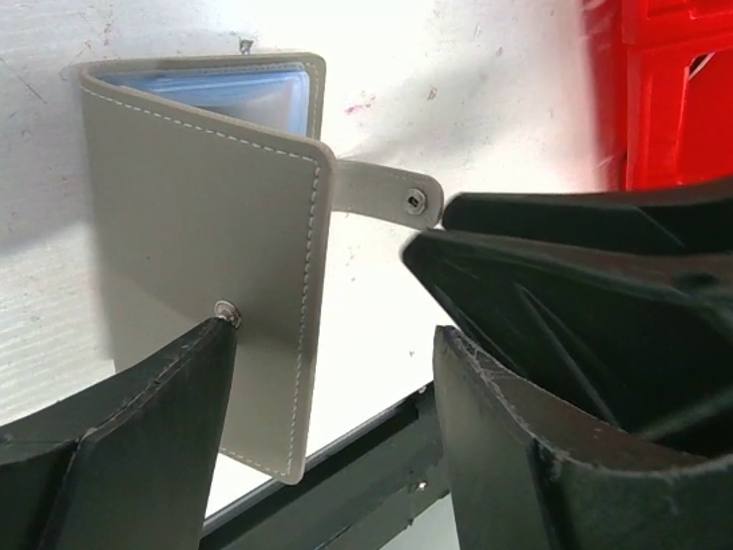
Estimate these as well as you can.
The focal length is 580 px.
Input: What about the card holder at 221,184, within 0.1 m of the jaw tips? Return JSON.
Output: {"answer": true}
